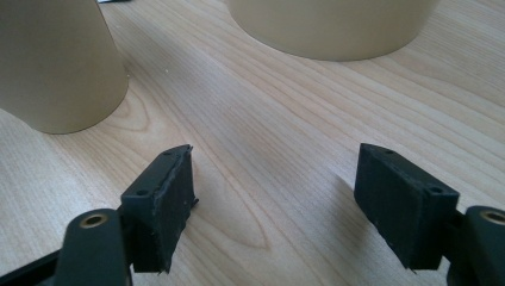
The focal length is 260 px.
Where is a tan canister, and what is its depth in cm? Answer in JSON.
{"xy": [334, 26], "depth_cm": 12.8}
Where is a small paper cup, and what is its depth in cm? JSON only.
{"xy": [54, 66], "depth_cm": 9.4}
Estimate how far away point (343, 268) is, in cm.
9.2
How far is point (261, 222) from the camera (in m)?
0.101
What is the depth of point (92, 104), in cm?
11.6
